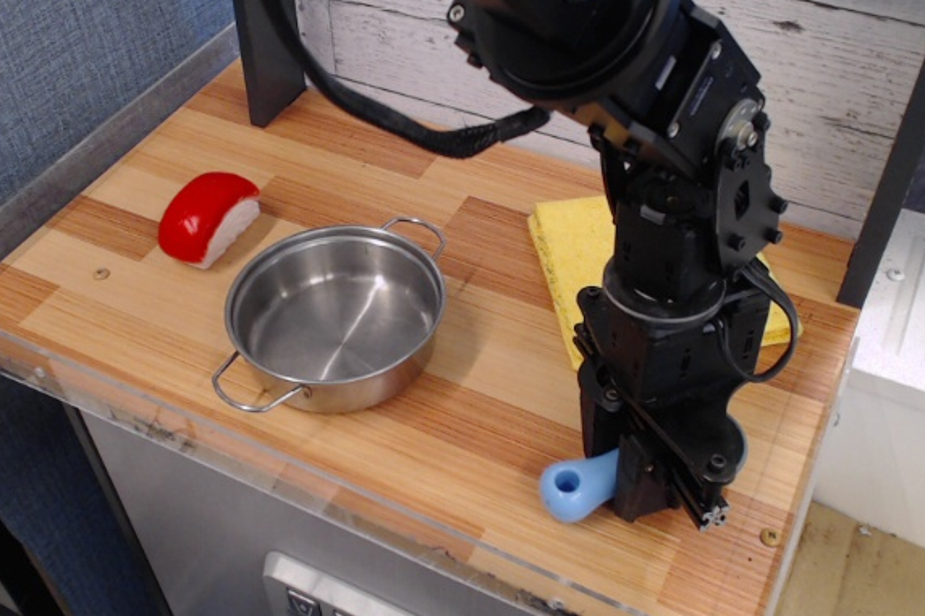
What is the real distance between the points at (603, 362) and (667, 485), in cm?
5.2
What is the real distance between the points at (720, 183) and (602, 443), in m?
0.16
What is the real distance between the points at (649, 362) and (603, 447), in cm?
8.2
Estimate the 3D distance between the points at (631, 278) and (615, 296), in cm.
0.8
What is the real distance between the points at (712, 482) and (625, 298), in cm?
6.6
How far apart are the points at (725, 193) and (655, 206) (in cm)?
2.9
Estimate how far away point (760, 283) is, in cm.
32.8
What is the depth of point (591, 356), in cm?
38.2
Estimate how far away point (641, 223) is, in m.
0.30
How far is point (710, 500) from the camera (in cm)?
33.2
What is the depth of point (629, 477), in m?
0.36
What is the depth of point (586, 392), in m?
0.38
